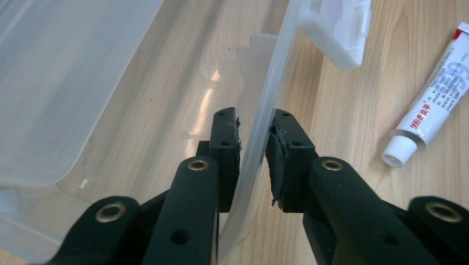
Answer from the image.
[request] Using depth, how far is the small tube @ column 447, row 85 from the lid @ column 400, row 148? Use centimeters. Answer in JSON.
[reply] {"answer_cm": 5.7}
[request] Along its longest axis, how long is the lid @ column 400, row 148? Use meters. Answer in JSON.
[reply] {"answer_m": 0.021}
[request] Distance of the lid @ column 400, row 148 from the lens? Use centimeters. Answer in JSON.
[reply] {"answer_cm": 15.1}
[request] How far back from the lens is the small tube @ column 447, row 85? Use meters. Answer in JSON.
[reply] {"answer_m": 0.160}
